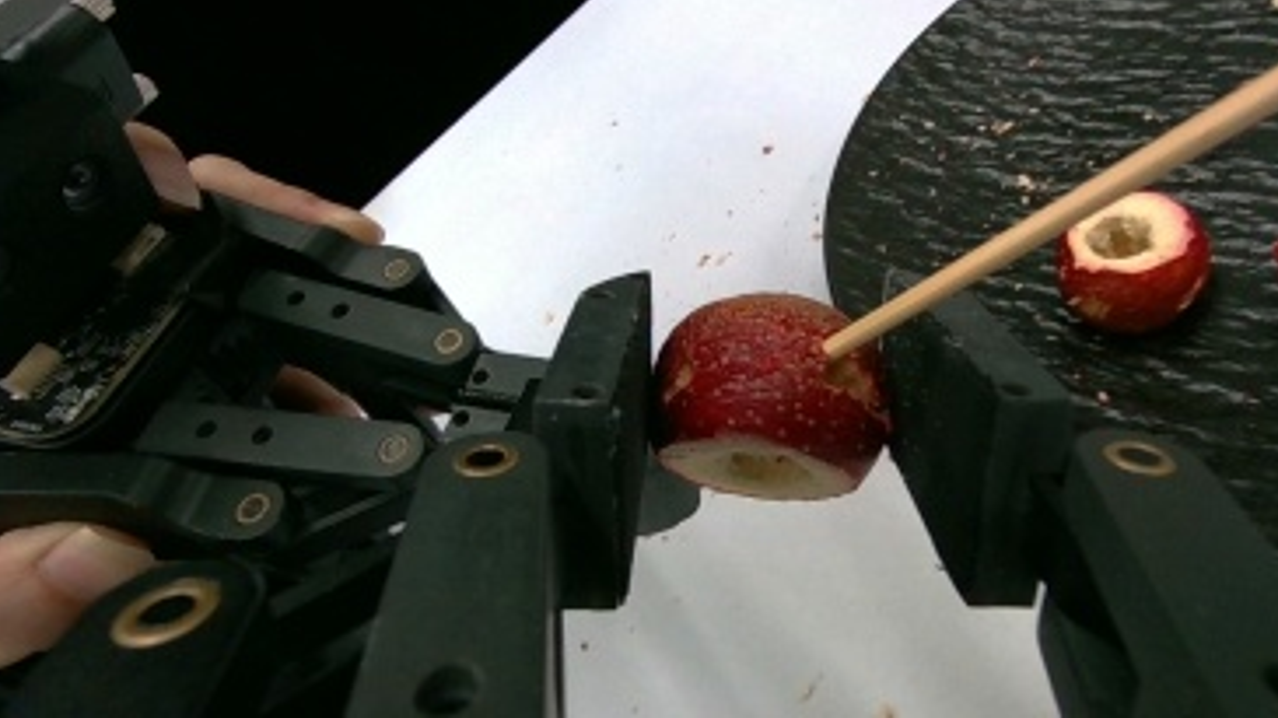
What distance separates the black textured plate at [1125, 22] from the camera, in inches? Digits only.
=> 8.7
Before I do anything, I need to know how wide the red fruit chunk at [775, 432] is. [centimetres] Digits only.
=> 2.7
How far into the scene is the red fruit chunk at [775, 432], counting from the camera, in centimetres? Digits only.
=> 9.5
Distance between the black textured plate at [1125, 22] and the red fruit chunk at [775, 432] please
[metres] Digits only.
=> 0.196
